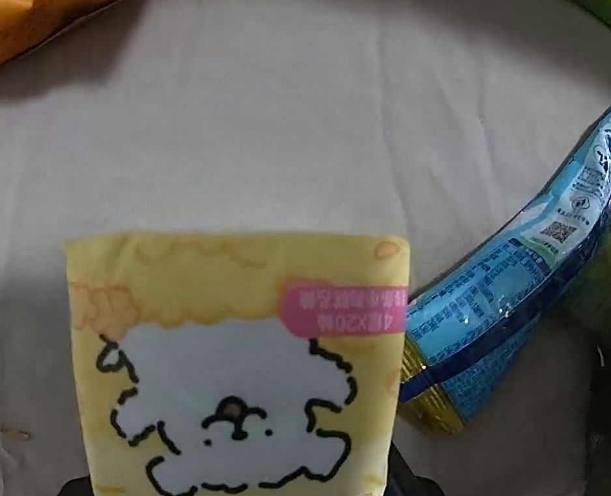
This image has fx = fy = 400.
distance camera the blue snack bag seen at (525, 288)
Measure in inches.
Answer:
4.1 inches
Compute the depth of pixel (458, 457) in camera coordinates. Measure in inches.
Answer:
4.4 inches
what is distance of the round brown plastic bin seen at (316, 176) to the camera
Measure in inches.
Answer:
No round brown plastic bin visible
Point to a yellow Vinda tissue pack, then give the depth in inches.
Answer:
(238, 418), 2.4 inches
